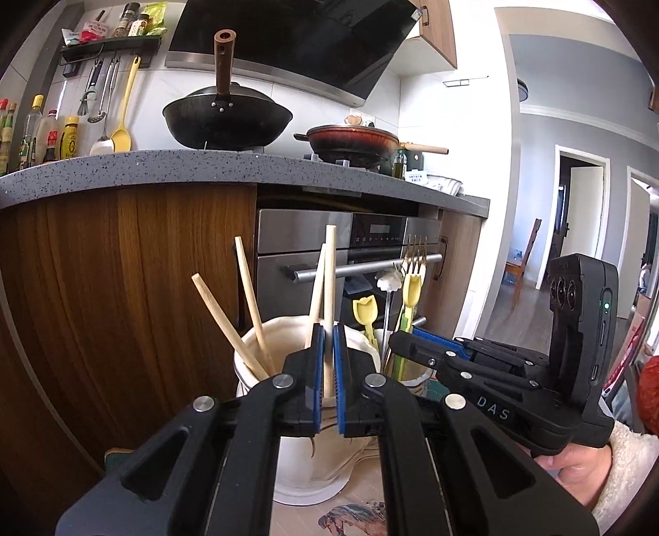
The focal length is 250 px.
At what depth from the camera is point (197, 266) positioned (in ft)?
1.13

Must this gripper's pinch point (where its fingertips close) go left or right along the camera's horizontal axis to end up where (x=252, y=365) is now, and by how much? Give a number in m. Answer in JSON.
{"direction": "left", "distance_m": 0.037}

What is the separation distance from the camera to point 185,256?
32.8cm

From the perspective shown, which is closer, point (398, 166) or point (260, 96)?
point (260, 96)

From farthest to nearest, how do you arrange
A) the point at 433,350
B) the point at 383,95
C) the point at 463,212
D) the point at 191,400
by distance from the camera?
the point at 383,95
the point at 463,212
the point at 191,400
the point at 433,350

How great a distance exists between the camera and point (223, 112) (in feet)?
1.41

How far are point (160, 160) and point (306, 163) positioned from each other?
219 millimetres

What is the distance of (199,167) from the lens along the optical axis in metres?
0.28

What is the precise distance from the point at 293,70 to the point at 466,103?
32.72 inches

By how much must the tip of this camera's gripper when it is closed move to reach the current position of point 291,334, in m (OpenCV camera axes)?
(-0.024, 0.008, 0.038)

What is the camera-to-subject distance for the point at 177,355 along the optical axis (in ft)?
1.17

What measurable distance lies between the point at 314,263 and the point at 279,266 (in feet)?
0.25

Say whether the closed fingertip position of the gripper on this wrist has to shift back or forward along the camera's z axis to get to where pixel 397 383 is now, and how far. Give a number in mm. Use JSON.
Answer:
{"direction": "back", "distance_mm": 55}

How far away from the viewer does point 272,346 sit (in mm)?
156

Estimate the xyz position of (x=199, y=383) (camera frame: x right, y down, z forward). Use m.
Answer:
(-0.235, 0.209, 0.396)

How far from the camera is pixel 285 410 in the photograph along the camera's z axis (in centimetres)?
6.9

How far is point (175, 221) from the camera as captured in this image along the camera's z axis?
305 mm

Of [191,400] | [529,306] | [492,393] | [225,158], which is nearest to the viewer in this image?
[492,393]

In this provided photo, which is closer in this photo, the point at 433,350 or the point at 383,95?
the point at 433,350

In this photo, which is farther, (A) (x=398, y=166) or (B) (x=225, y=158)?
(A) (x=398, y=166)

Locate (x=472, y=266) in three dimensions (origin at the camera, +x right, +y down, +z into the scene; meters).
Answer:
(0.691, -0.018, 1.059)

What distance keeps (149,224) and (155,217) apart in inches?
0.47

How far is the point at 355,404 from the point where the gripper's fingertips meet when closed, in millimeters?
60

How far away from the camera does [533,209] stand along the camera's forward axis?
239.1cm

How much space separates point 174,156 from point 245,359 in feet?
0.90

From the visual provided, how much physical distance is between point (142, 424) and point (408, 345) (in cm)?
51.3

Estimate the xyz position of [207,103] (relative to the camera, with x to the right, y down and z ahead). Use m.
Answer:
(-0.250, -0.351, 0.404)
